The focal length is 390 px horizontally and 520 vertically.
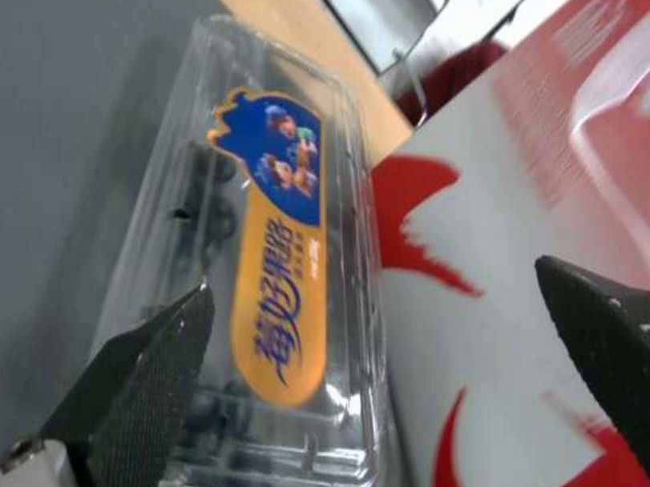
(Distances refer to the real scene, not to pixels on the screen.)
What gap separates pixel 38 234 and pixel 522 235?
0.807 feet

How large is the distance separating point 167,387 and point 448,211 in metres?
0.23

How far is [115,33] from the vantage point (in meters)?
0.20

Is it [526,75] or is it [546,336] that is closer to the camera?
[546,336]

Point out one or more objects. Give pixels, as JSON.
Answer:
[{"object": "blue-and-yellow label", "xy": [280, 246]}]

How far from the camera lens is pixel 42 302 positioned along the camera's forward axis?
127mm

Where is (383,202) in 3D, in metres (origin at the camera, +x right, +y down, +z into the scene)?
(0.050, -0.026, 0.331)

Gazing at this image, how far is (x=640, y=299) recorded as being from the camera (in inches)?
3.33

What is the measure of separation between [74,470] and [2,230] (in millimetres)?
93

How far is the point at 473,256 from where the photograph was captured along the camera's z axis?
26.0 cm

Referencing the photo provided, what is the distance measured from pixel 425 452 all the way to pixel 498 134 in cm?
17.4

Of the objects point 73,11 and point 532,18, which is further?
point 532,18

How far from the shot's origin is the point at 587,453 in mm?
195

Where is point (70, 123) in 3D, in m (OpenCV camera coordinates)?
(-0.104, -0.037, 0.162)

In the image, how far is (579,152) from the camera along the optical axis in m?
0.23

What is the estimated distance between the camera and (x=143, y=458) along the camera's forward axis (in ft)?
0.26

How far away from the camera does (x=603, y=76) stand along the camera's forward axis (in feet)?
0.76
